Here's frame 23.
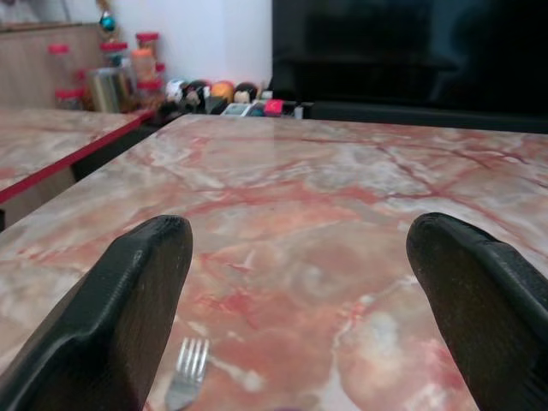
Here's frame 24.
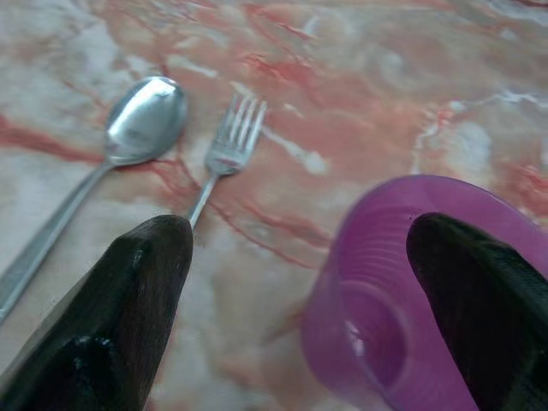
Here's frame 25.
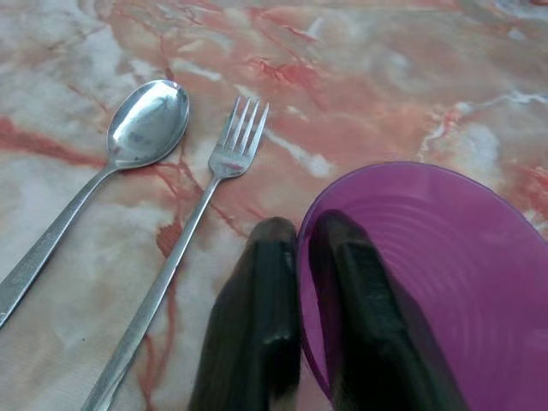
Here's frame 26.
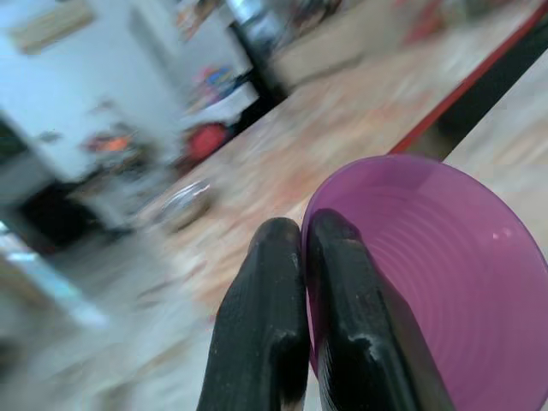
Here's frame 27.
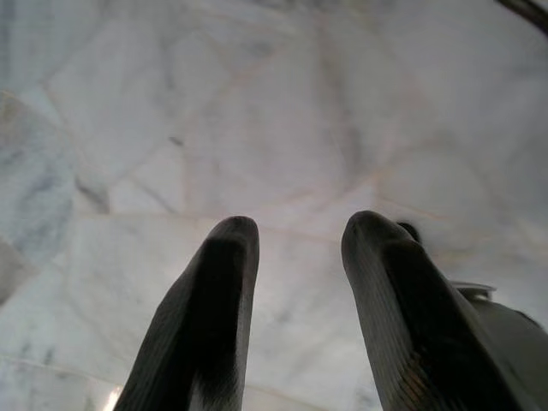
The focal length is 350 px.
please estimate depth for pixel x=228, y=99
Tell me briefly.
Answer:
Roughly 78.4 cm from the viewpoint.
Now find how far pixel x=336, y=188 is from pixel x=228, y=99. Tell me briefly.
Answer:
About 32.5 cm, straight-line.
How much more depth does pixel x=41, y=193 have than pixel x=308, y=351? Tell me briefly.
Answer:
About 17.6 cm.
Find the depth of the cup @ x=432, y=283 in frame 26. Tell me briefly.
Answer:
About 13.0 cm from the camera.
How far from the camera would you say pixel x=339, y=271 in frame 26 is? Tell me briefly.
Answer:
That's 6.7 cm.
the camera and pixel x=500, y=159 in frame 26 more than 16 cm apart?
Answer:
Yes.
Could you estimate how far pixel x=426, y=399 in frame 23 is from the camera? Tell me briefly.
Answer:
It's about 25.9 cm away.
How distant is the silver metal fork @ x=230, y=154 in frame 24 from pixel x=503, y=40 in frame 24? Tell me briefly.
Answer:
They're about 31.0 cm apart.
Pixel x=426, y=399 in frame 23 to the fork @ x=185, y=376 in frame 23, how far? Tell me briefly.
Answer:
About 18.5 cm.
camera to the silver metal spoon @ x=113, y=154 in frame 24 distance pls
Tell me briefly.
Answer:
Somewhere near 18.4 cm.
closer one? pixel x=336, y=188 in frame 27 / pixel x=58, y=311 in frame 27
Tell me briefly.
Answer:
Pretty sure it's pixel x=336, y=188 in frame 27.
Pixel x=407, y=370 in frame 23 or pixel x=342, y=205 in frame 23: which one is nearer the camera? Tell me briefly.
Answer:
Pixel x=407, y=370 in frame 23 is nearer.
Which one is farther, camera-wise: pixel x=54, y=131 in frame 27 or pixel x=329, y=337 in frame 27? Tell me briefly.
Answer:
Pixel x=54, y=131 in frame 27 is the farther one.
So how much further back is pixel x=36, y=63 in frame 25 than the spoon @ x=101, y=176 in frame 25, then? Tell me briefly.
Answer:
About 4.0 cm.
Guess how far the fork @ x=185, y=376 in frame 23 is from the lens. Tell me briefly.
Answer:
About 27.6 cm.
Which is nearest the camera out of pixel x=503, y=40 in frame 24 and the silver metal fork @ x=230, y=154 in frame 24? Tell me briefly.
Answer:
The silver metal fork @ x=230, y=154 in frame 24 is nearer the lens.
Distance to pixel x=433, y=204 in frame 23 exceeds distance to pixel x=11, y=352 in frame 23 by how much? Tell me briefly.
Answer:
Just about 19.4 cm.
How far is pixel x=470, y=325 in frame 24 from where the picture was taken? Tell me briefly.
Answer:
It's 7.4 cm away.
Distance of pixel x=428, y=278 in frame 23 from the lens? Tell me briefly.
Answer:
Around 9.5 cm.
